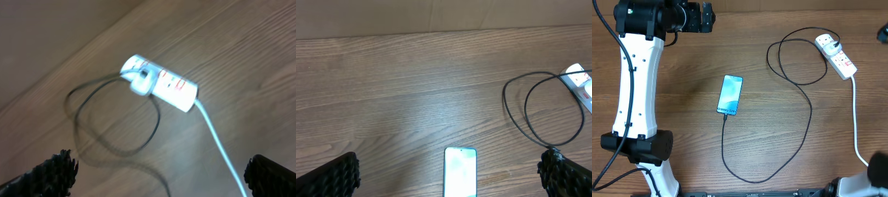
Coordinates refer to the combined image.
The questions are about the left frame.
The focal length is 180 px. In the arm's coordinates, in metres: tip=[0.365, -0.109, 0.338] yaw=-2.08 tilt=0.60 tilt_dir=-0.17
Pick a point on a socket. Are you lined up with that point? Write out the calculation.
Socket: pixel (166, 85)
Where the gripper would land if it went straight down: (197, 131)
Gap right in the image ≈ -0.071 m
Gap up in the image ≈ 0.111 m
Image right, in the arm's axes = (cos(yaw), sin(yaw)) = (cos(-2.08), sin(-2.08)) = (-0.487, -0.873)
Image up, in the arm's axes = (-sin(yaw), cos(yaw)) = (0.873, -0.487)
Move = gap right * image right + gap up * image up = -0.071 * (-0.487, -0.873) + 0.111 * (0.873, -0.487) = (0.131, 0.008) m
Target = tip + move = (0.365, -0.109) + (0.131, 0.008) = (0.496, -0.101) m
Length of the move = sqrt(0.131^2 + 0.008^2) = 0.131 m
Lined up (within 0.02 m)? 0.131 >= 0.02, so no
